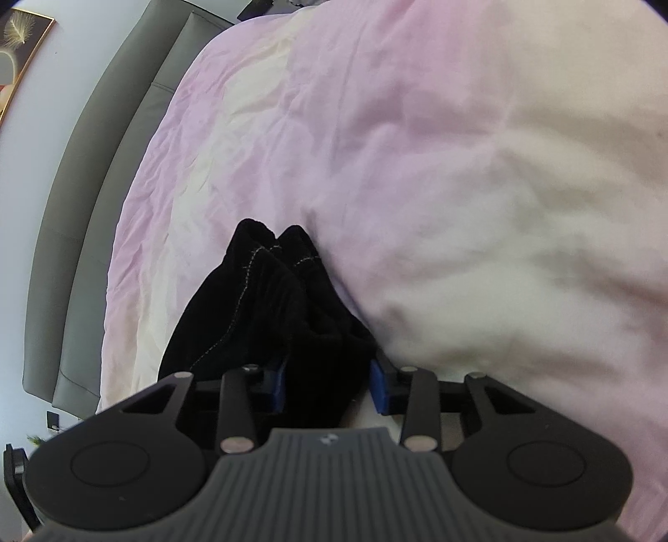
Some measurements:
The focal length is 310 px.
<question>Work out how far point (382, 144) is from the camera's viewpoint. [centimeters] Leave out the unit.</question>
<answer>16.7</answer>
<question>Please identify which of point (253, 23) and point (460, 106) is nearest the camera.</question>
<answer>point (460, 106)</answer>
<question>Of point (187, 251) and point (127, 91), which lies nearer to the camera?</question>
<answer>point (187, 251)</answer>
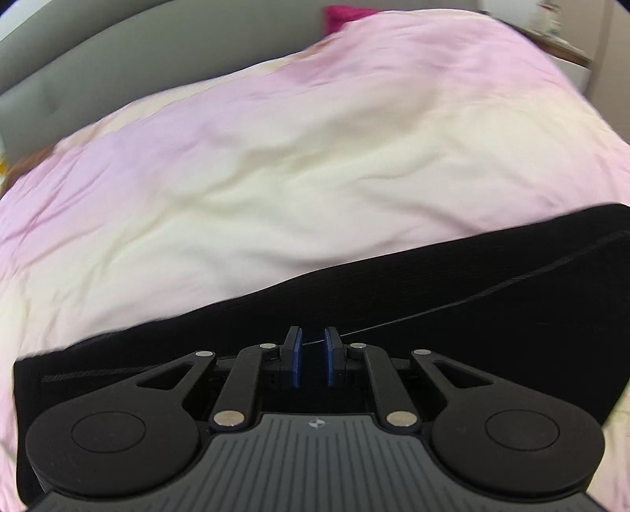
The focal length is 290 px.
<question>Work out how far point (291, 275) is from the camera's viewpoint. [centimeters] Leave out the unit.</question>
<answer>26.7</answer>
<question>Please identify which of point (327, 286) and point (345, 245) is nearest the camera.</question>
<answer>point (327, 286)</answer>
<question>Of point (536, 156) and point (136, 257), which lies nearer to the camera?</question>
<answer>point (136, 257)</answer>
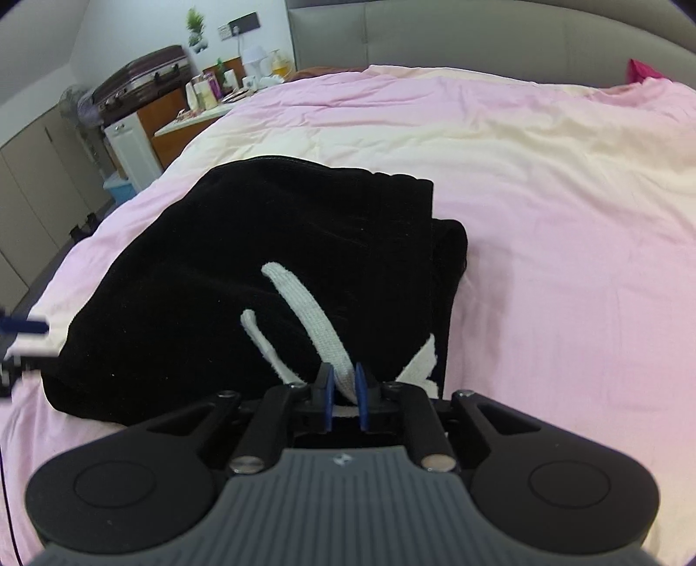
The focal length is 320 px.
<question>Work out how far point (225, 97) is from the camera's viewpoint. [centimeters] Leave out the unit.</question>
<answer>109.1</answer>
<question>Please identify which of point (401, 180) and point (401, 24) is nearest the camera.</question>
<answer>point (401, 180)</answer>
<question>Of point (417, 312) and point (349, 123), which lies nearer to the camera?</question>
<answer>point (417, 312)</answer>
